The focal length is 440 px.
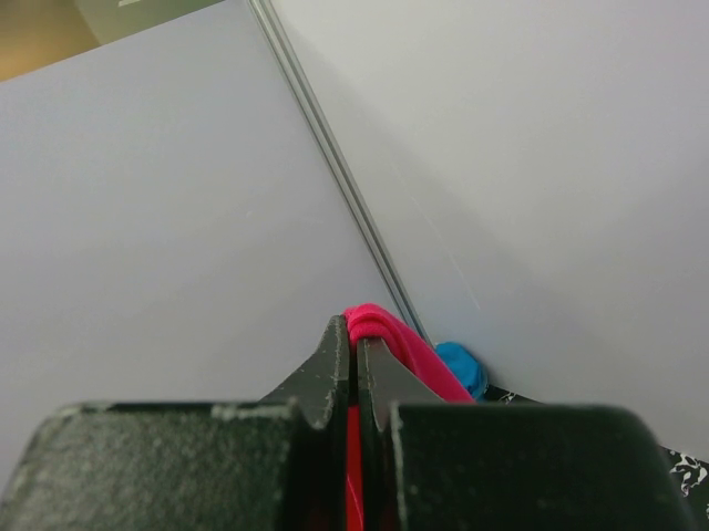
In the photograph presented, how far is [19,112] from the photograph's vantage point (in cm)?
65.5

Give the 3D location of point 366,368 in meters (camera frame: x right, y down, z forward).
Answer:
(0.002, 0.022, 0.096)

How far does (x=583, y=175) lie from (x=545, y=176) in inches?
2.00

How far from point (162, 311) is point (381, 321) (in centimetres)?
73.5

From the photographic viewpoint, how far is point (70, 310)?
70.3 cm

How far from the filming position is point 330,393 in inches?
3.24

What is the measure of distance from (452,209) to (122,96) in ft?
1.933

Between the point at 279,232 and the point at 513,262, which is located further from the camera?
the point at 279,232

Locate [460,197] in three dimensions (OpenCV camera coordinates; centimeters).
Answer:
(16.6, -11.9, 71.0)

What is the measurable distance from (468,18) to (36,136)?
0.660 m

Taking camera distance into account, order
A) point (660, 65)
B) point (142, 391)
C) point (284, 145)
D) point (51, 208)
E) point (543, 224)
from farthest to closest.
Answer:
point (284, 145), point (142, 391), point (51, 208), point (543, 224), point (660, 65)

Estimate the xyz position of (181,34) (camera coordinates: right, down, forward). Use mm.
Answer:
(-316, -419, 762)

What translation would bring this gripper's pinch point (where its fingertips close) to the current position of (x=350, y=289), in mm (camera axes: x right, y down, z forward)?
(-17, 23, 822)

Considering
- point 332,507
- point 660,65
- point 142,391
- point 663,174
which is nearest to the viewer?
point 332,507

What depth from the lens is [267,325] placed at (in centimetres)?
87.7

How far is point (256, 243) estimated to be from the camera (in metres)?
0.855

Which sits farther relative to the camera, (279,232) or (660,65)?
(279,232)

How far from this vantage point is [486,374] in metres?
0.959

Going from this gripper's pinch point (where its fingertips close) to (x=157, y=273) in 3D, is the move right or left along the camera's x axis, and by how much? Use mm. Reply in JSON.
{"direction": "left", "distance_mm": 355}

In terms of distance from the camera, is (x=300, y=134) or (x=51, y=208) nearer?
(x=51, y=208)

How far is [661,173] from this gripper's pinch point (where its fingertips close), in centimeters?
47.0

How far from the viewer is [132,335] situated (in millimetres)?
751

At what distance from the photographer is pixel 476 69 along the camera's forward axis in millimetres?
561

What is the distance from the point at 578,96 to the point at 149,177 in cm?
66.9

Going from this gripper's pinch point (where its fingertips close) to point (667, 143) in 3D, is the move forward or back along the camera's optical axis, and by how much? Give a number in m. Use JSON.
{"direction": "forward", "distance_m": 0.293}

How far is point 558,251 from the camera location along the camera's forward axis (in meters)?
0.622

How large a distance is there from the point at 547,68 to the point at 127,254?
69.3 cm
